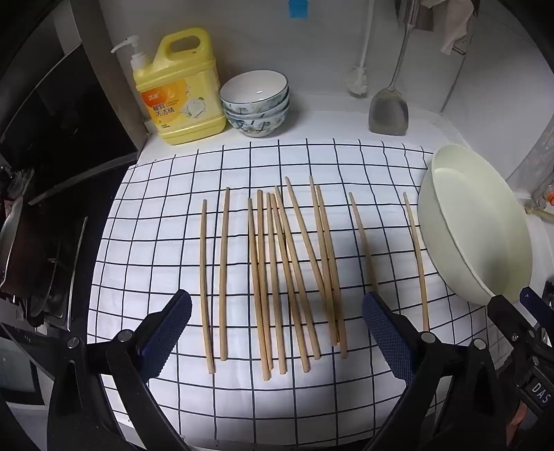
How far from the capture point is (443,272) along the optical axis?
22.6 centimetres

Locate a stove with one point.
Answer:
(52, 194)

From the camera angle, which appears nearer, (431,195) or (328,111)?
(431,195)

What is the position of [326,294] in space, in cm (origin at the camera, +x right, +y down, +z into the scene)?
(5.9, 7.4, 24.1)

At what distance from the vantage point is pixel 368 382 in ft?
0.62

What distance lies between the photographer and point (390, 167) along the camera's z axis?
0.33 metres

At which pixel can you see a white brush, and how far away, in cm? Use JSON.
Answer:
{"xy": [358, 82], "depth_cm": 33.0}

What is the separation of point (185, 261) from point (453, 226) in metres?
0.41

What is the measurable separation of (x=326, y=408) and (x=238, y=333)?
5.57 inches

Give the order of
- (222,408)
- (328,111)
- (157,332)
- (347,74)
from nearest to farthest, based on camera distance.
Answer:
(157,332)
(222,408)
(347,74)
(328,111)

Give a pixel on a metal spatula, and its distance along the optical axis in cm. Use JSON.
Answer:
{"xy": [390, 111], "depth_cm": 32.0}

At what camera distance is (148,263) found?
0.863ft

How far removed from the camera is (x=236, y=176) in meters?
0.32

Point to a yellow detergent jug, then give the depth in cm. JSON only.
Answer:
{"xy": [180, 90], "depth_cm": 26.3}

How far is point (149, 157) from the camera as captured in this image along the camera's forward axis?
0.37 m

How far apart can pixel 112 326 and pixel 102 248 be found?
12.7 cm

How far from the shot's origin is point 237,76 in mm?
309

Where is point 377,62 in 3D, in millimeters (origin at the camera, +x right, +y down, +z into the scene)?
(206, -344, 294)

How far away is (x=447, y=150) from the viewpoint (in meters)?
0.26

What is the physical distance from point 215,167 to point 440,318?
16.41 inches

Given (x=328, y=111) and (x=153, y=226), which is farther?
(x=328, y=111)

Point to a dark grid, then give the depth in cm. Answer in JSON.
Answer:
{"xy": [166, 215], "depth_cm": 29.7}
